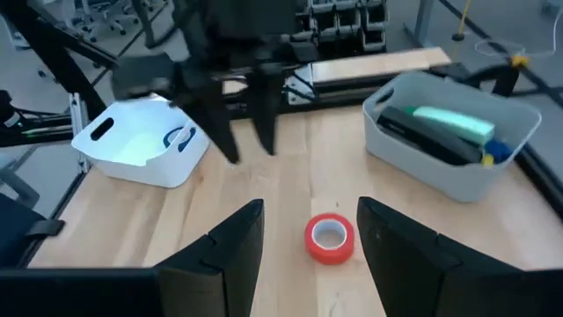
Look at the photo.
**Question:** If the photo were a map with north at the top, would the red roll located at (328, 238) be south of the green-topped stapler located at (444, 123)?
**Answer:** yes

**Question:** Suppose a toss meant for the green-topped stapler located at (444, 123) hit the red roll located at (328, 238) instead. Did it go wide to the left or right of the target, as seen by the camera?
**Answer:** left

**Question:** To come at the red roll located at (328, 238) from its side facing away from the gripper, should you approach it from its right or left, in the camera's view?
**Answer:** right

**Question:** If this image were projected onto a see-through screen, is the green-topped stapler located at (444, 123) on the left or right for viewers behind the screen?
**Answer:** left

